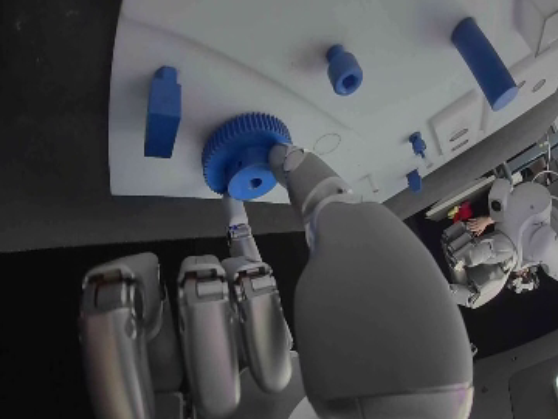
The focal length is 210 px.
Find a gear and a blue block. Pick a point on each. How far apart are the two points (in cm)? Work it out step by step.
Gear: at (245, 157), depth ~ 11.9 cm
Blue block: at (163, 114), depth ~ 5.9 cm
Difference in the image plane ~ 1.6 cm
Depth difference = 11.9 - 5.9 = 6.0 cm
Straight-line distance = sqrt(difference in the image plane**2 + depth difference**2) = sqrt(1.6**2 + 6.0**2) = 6.2 cm
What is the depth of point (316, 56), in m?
0.074
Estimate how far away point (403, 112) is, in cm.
14.1
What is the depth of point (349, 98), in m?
0.102
